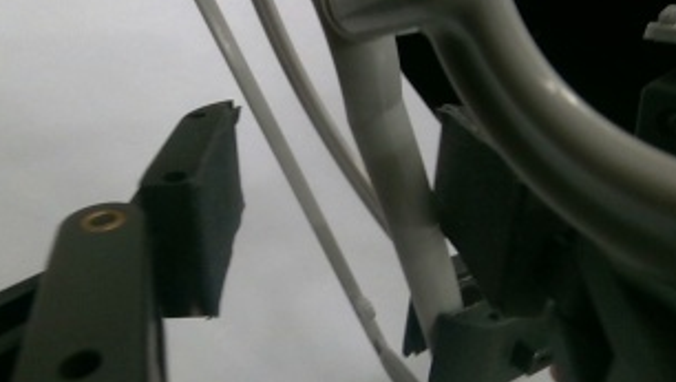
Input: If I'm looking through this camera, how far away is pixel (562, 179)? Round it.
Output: 6 cm
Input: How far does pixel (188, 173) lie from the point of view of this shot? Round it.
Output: 8 cm
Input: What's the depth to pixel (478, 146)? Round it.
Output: 9 cm
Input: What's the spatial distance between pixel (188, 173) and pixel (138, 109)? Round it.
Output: 24 cm
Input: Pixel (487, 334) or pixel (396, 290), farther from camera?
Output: pixel (396, 290)
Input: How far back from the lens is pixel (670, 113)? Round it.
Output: 16 cm
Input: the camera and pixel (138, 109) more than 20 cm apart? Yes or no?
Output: yes
